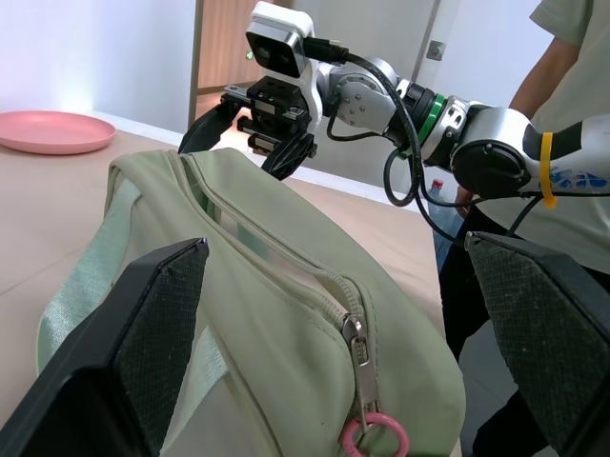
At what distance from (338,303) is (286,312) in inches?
0.89

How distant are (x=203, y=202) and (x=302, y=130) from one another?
124 mm

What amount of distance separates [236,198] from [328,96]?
176 mm

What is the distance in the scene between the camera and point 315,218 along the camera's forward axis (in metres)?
0.210

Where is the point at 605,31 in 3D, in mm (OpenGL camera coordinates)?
(446, 295, -549)

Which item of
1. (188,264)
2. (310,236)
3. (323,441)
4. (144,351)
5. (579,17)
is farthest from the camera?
(579,17)

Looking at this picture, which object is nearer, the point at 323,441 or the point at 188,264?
the point at 188,264

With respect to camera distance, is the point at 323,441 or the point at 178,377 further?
the point at 323,441

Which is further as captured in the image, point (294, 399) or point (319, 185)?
point (319, 185)

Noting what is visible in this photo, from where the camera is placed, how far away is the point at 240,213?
0.205 metres

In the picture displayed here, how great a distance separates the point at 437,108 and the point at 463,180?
71 mm

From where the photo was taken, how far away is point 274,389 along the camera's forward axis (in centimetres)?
13.5

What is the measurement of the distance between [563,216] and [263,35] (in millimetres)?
585

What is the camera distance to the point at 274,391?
0.134 metres

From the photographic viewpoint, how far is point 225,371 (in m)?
0.136

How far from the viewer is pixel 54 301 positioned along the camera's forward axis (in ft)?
0.742

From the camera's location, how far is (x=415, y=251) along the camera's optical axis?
0.533 metres

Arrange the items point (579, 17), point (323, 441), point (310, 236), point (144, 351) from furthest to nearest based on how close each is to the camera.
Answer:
point (579, 17) > point (310, 236) > point (323, 441) > point (144, 351)

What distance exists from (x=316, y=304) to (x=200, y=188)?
111 mm

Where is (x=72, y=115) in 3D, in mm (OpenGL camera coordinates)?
(-438, 216, -697)

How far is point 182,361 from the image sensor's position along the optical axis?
82 mm

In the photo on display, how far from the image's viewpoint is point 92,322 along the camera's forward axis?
0.206 ft

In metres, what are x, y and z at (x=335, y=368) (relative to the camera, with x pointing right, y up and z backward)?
(0.011, -0.051, -0.136)
